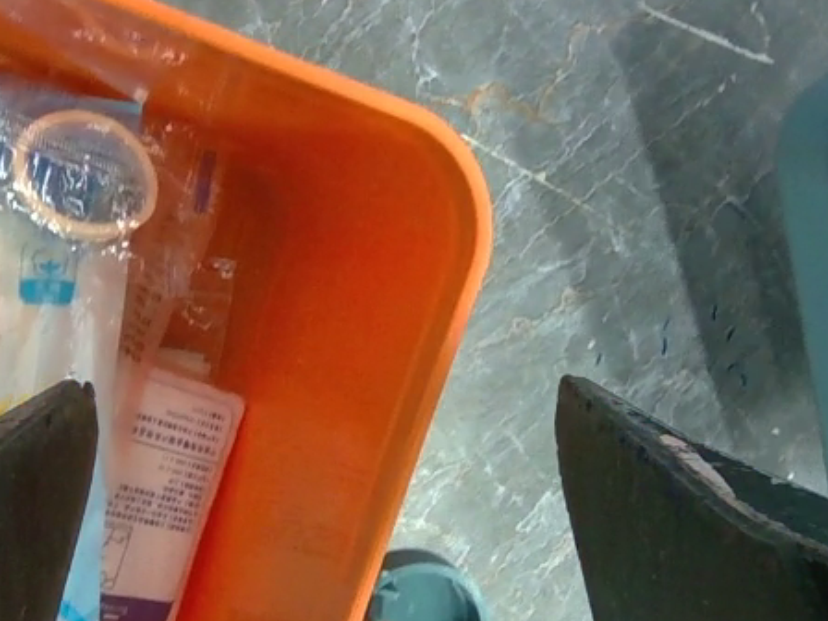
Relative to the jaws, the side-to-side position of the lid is 22 mm to the right.
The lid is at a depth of 173 mm.
